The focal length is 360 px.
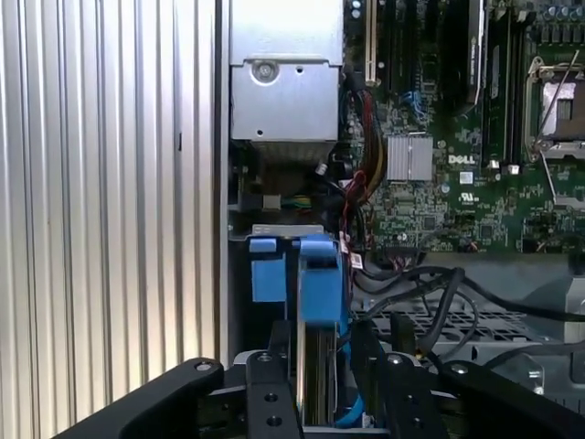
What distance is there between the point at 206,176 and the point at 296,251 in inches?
7.29

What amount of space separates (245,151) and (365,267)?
187mm

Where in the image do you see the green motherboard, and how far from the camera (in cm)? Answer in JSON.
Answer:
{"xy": [439, 183], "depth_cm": 35.9}

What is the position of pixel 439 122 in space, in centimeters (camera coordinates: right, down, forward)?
(14.6, -10.1, 35.6)

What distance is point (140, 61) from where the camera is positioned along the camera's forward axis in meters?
0.371

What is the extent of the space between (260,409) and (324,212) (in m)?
0.236

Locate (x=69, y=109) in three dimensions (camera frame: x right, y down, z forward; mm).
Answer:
(-230, -119, 369)

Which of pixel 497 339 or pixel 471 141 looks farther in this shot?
pixel 471 141

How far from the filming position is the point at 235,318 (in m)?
0.243

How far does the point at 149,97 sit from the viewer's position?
1.223 ft

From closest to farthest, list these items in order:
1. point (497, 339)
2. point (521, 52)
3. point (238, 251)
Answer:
1. point (238, 251)
2. point (497, 339)
3. point (521, 52)

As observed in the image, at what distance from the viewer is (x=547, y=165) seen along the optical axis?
0.353 meters

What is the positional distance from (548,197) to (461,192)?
9.2 centimetres

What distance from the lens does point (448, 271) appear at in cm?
36.9

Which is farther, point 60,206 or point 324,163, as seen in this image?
point 60,206

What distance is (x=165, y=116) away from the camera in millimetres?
375

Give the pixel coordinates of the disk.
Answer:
(317, 370)

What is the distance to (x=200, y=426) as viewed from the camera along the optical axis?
9.8 centimetres

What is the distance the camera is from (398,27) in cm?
34.9
